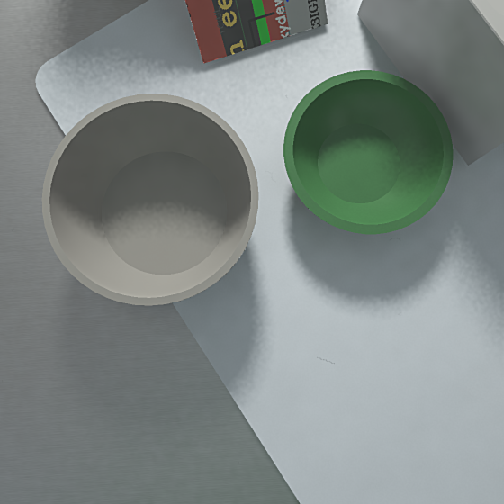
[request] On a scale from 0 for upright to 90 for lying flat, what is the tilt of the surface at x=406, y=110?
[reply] 35 degrees
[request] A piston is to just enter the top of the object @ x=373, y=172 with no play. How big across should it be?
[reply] 3in
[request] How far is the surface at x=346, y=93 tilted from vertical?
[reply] 31 degrees
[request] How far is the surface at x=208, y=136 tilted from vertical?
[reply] 20 degrees
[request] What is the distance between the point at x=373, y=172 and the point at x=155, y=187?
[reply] 5in
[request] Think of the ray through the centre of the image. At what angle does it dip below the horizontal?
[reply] 83 degrees
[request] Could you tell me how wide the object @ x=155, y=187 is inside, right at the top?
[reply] 4in
